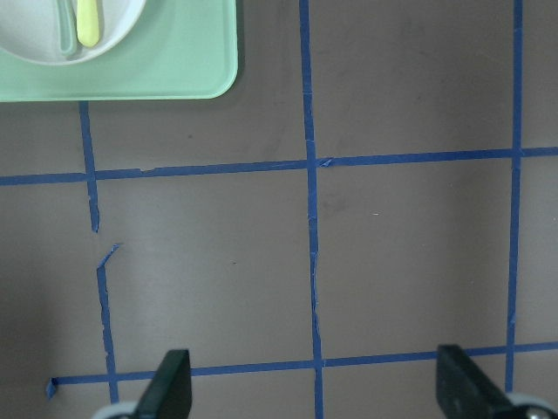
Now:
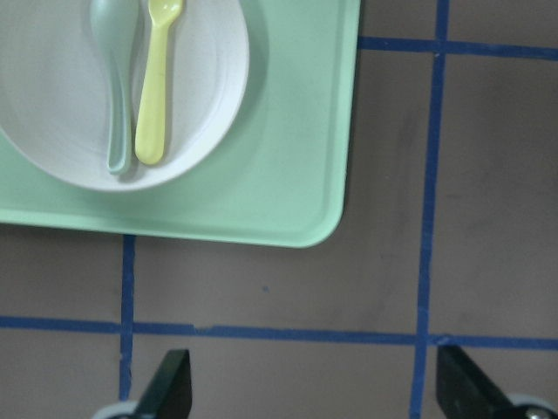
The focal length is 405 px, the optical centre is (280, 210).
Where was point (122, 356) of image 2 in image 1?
[90, 197]
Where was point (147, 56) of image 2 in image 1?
out of view
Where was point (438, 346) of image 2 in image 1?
[325, 166]
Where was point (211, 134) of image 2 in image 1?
[132, 16]
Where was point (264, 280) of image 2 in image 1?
[189, 129]
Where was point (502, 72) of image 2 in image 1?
out of view
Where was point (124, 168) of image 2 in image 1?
[71, 50]
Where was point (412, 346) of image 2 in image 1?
[305, 169]
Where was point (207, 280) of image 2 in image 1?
[146, 133]
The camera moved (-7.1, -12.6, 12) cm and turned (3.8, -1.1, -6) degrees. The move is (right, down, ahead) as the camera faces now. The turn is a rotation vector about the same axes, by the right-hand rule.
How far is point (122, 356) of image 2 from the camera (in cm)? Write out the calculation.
Same point in image 1: (90, 197)
Lens distortion: small
Corrected for the turn = (90, 197) rotated by (-3.8, 1.1, 6) degrees = (101, 205)
Parallax in y = 205 - 356 = -151 px
Pixels from centre = 205 - 210 = -5 px
Depth = (focal length * move down - pixels from centre * move ahead) / parallax = (405 * (-12.6) - (-5) * 12) / (-151) = (-5103 - (-60)) / (-151) = -5043 / (-151) = 33.4 cm
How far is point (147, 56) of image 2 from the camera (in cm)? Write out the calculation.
Same point in image 1: out of view, so can't triangulate
Estimated depth ≈ 31.5 cm
